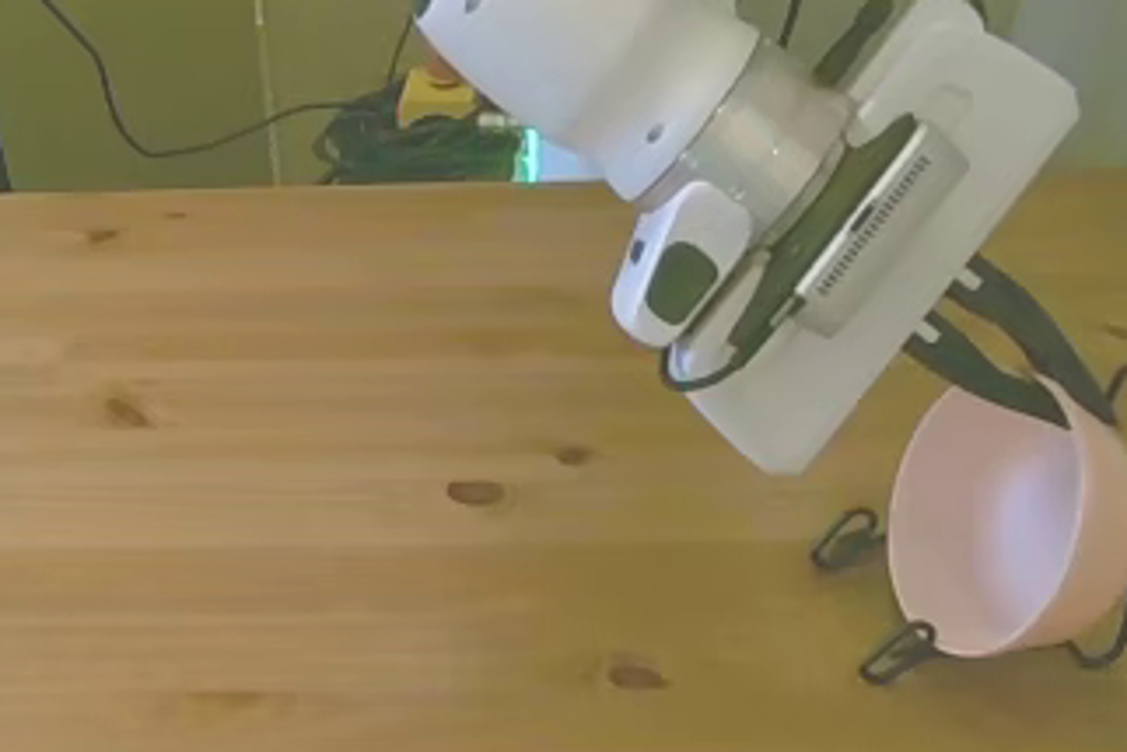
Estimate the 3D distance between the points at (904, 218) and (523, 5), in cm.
17.7
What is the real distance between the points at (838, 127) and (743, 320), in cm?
8.5
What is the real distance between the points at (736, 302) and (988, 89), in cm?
13.1
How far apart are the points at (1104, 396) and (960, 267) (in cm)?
8.0
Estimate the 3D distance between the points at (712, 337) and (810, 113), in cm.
9.6
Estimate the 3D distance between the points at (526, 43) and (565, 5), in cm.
2.1
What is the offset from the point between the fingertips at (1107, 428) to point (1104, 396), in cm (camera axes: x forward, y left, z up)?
-1.2, 0.8, 1.4
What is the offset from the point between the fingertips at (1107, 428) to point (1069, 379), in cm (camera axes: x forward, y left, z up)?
-1.3, 2.2, 2.1
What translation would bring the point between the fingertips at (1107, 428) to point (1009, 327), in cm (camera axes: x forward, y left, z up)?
-1.4, 4.7, 4.3
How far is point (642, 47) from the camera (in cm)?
53.1
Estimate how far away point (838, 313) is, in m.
0.564
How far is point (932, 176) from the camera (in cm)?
55.7
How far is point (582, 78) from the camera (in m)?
0.534
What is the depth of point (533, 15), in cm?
53.1
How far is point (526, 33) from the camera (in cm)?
53.3
